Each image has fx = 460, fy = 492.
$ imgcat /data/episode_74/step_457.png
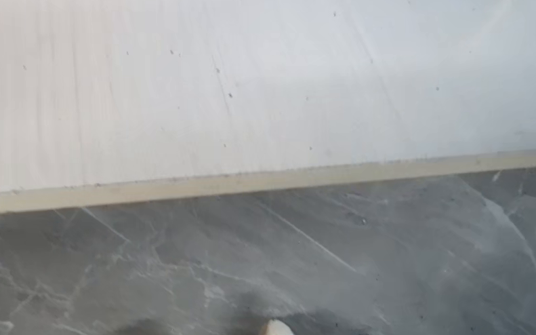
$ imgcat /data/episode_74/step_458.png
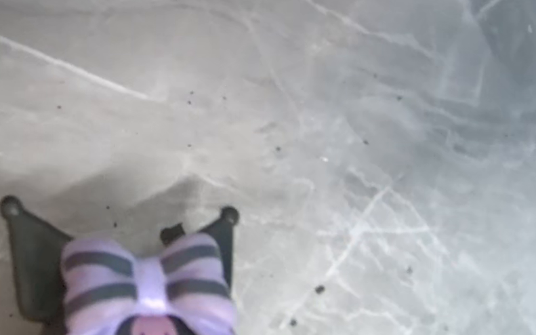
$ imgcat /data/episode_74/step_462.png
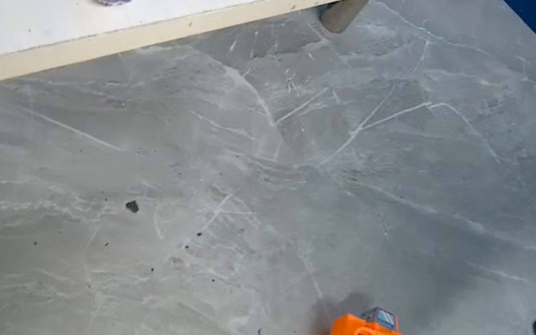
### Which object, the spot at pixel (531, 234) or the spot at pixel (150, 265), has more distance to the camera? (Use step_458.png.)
The spot at pixel (531, 234), by depth.

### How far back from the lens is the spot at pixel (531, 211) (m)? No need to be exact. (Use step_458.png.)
Maybe 0.16 m.

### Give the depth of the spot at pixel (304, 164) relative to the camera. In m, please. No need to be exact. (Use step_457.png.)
Close to 0.21 m.

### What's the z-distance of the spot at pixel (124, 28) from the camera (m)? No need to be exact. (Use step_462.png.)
The depth is 0.21 m.

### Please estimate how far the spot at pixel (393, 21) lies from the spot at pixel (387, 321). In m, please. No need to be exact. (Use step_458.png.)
Approximately 0.08 m.

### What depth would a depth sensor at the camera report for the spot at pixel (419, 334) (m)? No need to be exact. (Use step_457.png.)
I'd say 0.27 m.

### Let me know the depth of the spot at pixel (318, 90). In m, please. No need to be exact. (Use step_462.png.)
I'd say 0.37 m.

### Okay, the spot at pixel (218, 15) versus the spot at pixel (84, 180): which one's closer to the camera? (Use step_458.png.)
The spot at pixel (84, 180), I think.

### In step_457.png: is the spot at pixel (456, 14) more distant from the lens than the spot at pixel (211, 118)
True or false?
true

